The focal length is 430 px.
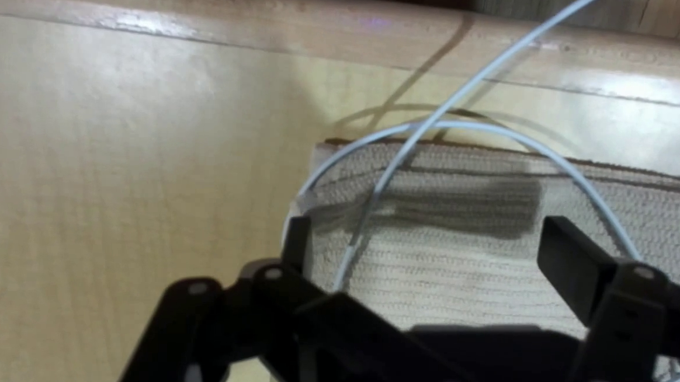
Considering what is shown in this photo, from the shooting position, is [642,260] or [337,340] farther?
[642,260]

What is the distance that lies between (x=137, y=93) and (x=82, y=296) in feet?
0.402

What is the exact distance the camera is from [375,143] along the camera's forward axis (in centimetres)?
18.3

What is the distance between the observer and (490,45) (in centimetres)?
17.1

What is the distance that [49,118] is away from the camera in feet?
0.678

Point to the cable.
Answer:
(425,125)

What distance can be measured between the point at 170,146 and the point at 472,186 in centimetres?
13.9

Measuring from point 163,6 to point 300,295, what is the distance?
0.474ft

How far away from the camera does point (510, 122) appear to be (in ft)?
0.590

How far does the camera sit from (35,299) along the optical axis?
0.245 metres

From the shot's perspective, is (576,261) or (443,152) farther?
(443,152)

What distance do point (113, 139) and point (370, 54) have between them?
0.128 meters

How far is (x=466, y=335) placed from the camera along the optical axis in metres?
0.094

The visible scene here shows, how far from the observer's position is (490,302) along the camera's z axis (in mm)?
197

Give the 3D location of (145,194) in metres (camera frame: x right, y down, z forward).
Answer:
(-0.096, 0.002, 0.214)

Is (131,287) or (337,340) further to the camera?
(131,287)

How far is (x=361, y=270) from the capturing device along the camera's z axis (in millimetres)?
199

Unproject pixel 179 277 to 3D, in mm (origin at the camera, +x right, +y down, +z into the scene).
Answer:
(-85, 46, 228)
